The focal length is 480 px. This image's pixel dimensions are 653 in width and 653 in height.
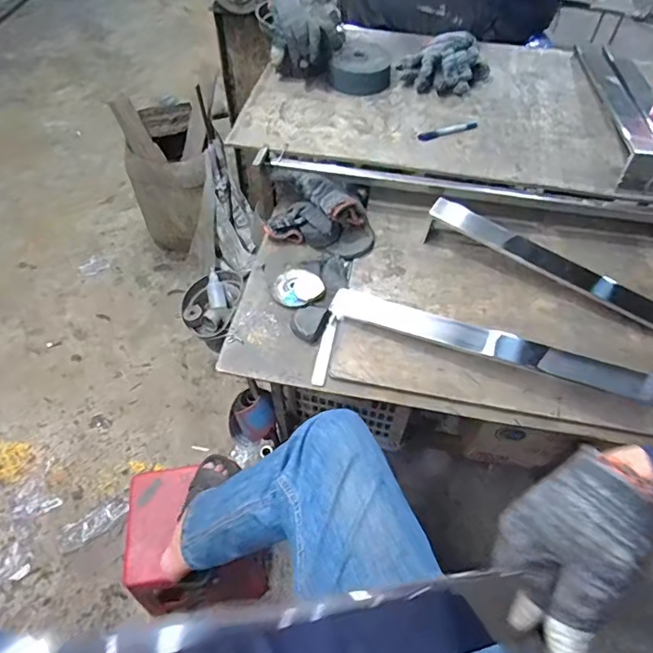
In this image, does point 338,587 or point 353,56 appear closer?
point 338,587

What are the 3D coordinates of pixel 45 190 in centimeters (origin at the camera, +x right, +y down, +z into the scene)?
(-117.0, -56.4, 202.9)

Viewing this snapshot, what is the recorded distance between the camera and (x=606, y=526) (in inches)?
12.15

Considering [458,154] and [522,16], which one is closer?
[458,154]

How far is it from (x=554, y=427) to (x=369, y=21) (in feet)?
4.159

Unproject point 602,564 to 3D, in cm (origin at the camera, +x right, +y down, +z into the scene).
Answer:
(18.0, 15.5, 29.9)

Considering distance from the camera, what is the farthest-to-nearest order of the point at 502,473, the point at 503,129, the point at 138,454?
the point at 138,454 → the point at 502,473 → the point at 503,129

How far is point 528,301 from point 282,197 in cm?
54.4

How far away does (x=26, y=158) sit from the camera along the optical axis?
2.158 metres

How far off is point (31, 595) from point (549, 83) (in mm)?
1714

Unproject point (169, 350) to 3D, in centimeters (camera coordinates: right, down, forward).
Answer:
(-51.5, 8.0, 157.4)

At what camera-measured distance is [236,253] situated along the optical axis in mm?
1636

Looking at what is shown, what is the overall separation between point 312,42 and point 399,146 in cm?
28.4

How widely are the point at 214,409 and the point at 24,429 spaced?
546 mm

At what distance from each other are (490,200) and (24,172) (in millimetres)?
2048

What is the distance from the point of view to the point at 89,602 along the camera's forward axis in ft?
3.619

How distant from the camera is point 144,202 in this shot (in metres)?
1.635

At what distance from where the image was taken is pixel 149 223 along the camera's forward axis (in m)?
1.735

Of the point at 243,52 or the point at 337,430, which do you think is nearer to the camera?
the point at 337,430

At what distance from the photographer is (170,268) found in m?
1.794

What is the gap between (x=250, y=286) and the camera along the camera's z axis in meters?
0.876

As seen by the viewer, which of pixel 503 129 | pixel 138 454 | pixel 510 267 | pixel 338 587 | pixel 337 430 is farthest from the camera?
pixel 138 454

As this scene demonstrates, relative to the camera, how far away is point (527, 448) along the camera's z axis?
1073mm
